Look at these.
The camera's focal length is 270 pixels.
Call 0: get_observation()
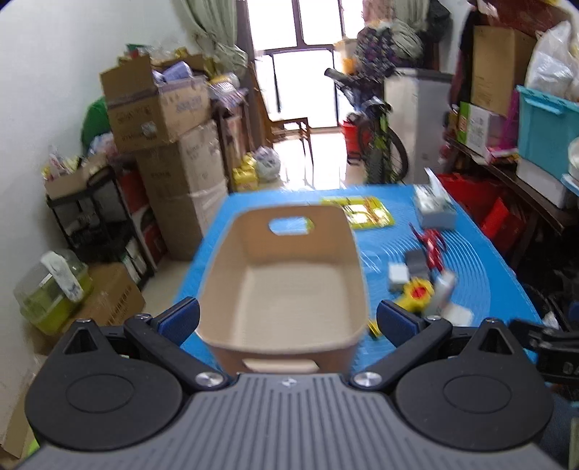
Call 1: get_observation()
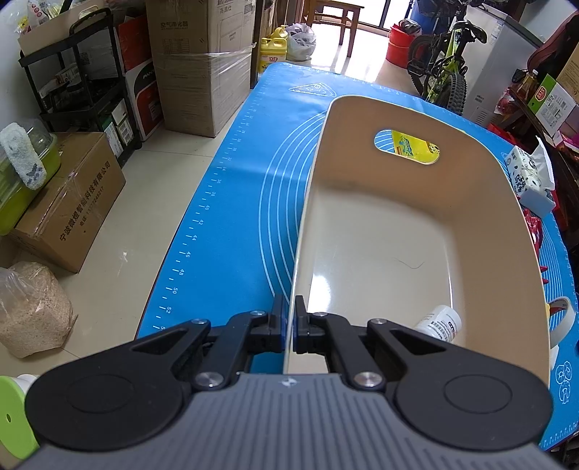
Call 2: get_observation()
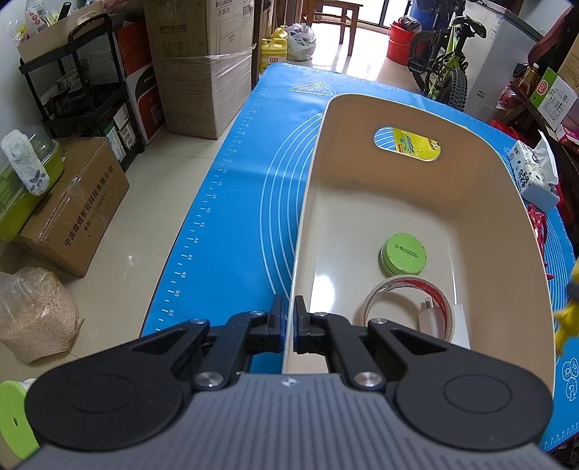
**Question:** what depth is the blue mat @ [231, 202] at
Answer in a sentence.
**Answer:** The distance between the camera and the blue mat @ [231, 202] comes out to 0.30 metres.

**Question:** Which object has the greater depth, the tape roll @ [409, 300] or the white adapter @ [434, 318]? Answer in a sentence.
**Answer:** Checking the tape roll @ [409, 300] against the white adapter @ [434, 318], the farther from the camera turns out to be the tape roll.

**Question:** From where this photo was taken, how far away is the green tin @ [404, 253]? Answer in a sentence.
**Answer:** The green tin @ [404, 253] lies at roughly 0.26 metres from the camera.

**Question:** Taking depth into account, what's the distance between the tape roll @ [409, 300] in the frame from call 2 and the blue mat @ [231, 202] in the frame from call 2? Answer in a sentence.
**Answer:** distance from the tape roll @ [409, 300] in the frame from call 2 to the blue mat @ [231, 202] in the frame from call 2 is roughly 0.22 metres

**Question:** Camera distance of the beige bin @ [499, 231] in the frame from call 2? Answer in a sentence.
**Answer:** The estimated depth of the beige bin @ [499, 231] in the frame from call 2 from the camera is 0.21 metres.

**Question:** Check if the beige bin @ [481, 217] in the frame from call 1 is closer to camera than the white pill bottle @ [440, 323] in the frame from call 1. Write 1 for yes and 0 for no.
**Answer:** 0

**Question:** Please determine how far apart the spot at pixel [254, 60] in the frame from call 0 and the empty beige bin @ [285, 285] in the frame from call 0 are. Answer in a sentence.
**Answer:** The distance of the spot at pixel [254, 60] in the frame from call 0 from the empty beige bin @ [285, 285] in the frame from call 0 is about 2.27 metres.

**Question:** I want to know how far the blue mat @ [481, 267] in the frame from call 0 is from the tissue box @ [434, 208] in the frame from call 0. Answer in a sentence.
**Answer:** In the real scene, the blue mat @ [481, 267] in the frame from call 0 and the tissue box @ [434, 208] in the frame from call 0 are separated by 0.18 metres, point to point.

